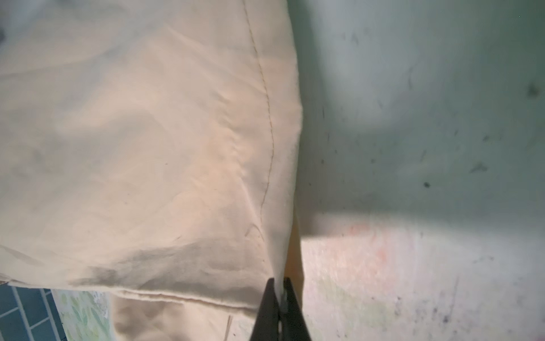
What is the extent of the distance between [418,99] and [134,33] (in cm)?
18.4

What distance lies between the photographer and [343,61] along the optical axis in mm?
109

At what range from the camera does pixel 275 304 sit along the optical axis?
0.075 metres

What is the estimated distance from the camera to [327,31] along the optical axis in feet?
0.358

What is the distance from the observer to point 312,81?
116 millimetres

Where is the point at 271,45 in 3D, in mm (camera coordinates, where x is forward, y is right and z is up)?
(112, -2, 71)

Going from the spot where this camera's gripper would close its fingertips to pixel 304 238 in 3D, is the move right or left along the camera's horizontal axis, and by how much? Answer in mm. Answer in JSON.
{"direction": "right", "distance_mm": 22}

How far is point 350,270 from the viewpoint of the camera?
128mm

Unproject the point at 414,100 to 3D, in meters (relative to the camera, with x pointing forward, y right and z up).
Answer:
(0.098, 0.070, 0.036)

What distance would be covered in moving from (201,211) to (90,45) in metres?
0.155

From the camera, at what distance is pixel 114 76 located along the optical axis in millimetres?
150

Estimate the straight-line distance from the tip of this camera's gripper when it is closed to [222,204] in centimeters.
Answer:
6.9

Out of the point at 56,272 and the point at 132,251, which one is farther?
the point at 56,272

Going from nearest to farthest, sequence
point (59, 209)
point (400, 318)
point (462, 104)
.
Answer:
point (462, 104)
point (400, 318)
point (59, 209)

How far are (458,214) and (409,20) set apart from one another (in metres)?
0.093

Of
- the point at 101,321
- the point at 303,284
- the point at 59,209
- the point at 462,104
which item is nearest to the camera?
the point at 462,104

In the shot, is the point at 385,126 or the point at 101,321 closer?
the point at 385,126

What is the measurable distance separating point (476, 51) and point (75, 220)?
34.8cm

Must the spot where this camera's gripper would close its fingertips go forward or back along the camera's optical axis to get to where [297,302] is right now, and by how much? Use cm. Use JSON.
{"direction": "back", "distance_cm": 1.9}

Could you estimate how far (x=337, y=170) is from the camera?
12.0 cm

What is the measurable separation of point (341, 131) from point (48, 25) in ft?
0.856

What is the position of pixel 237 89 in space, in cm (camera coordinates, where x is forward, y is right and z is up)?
(12.0, -2.4, 5.0)

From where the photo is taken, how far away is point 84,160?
0.188m

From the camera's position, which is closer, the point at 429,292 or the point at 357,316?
the point at 429,292

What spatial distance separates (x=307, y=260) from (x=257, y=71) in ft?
0.410

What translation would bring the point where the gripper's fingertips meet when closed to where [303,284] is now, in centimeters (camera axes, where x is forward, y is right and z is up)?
(5.2, 2.2, -2.7)

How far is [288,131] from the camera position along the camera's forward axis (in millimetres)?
120
